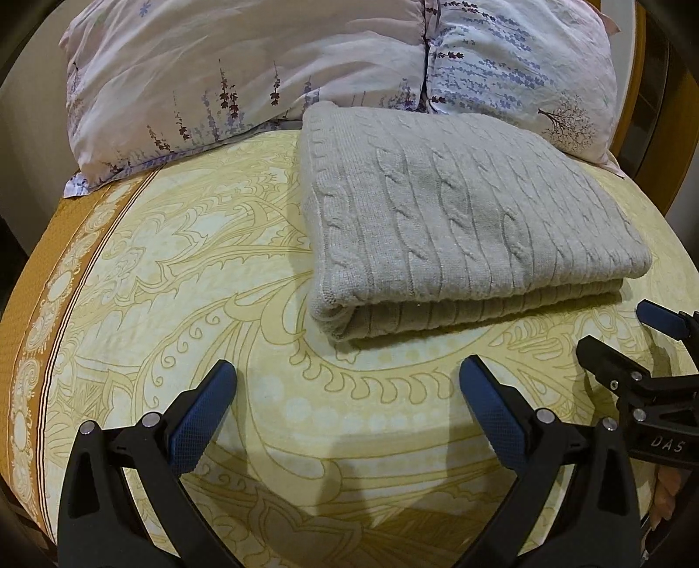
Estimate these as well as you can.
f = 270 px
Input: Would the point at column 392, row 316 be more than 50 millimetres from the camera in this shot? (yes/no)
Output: Yes.
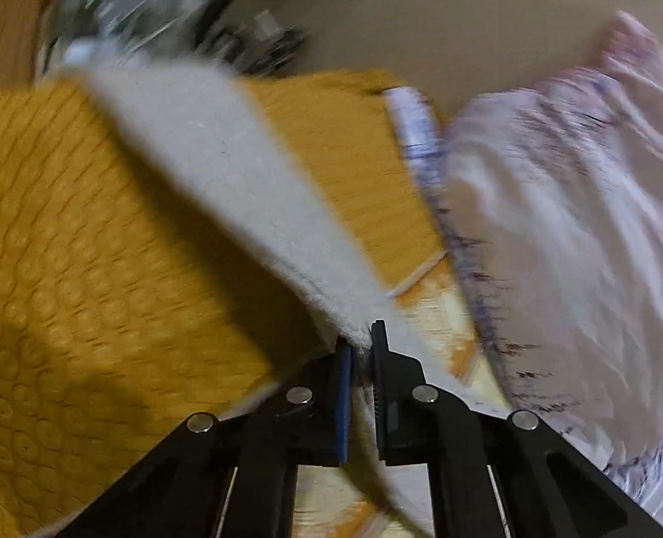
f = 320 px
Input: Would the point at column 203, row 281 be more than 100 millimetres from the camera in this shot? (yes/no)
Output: Yes.
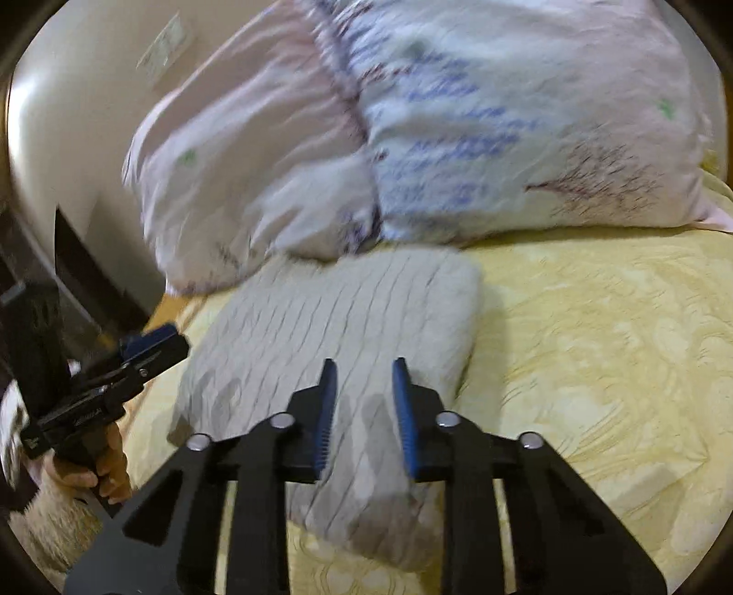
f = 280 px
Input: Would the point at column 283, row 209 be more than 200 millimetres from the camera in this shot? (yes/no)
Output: Yes.
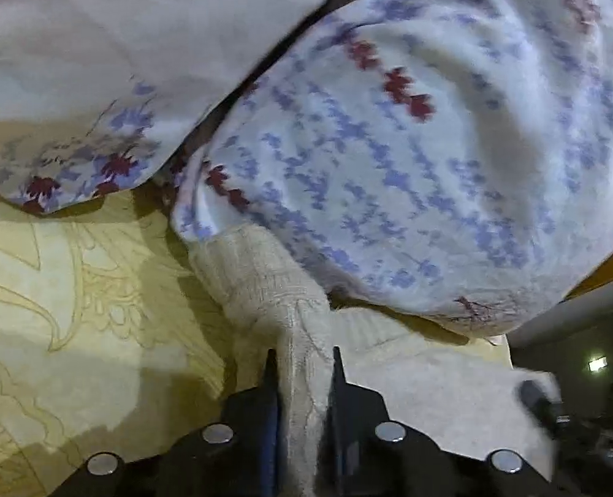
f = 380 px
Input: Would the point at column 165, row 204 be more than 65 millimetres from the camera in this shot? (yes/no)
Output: Yes.
